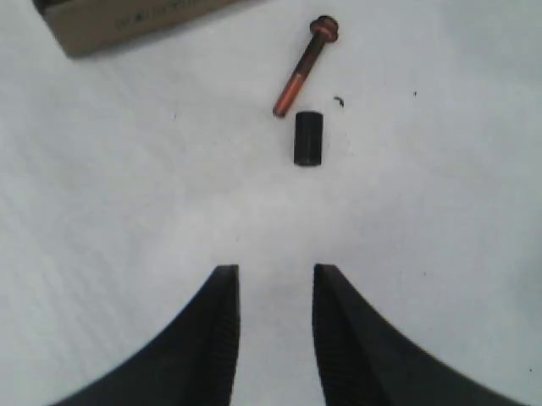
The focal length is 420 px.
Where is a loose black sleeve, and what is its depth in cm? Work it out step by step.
Position in the image: (309, 138)
Opposite edges: (307, 166), (309, 111)
Span in pixels = √((309 - 307)² + (166 - 111)²) = 55 px
Actual span ≈ 3.3 cm
Depth = focal length × actual span / span in pixels = 420 × 3.3 / 55 = 25.2 cm
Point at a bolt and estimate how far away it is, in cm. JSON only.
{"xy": [306, 67], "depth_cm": 25.9}
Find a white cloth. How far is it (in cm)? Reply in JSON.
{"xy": [128, 212], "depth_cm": 23.7}
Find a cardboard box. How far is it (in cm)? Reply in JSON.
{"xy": [128, 20], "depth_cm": 22.2}
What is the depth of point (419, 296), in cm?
27.2
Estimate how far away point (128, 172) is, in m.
0.239
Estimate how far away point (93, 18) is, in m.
0.205
